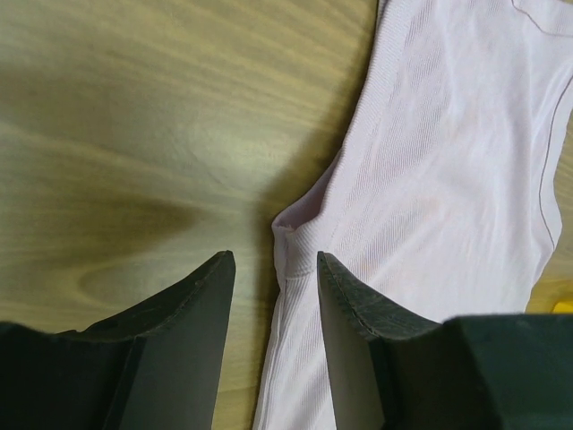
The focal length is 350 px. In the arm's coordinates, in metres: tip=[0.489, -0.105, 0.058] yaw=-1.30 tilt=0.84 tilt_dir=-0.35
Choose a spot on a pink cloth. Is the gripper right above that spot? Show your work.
Pink cloth: at (434, 205)
Going straight down, the gripper lands at: (237, 237)
Error right in the image ≈ 0.163 m
Error up in the image ≈ -0.003 m
Image right, in the arm's axes = (cos(yaw), sin(yaw)) = (cos(-1.30), sin(-1.30)) = (0.267, -0.964)
Image up, in the arm's axes = (-sin(yaw), cos(yaw)) = (0.964, 0.267)
Move = error right × image right + error up × image up = 0.163 × (0.267, -0.964) + (-0.003) × (0.964, 0.267) = (0.041, -0.158) m
New position = tip + move = (0.489, -0.105) + (0.041, -0.158) = (0.530, -0.263) m
Length of the move = √(0.041² + (-0.158)²) = 0.163 m
Lined up (within 0.02 m)? 0.163 ≥ 0.02, so no
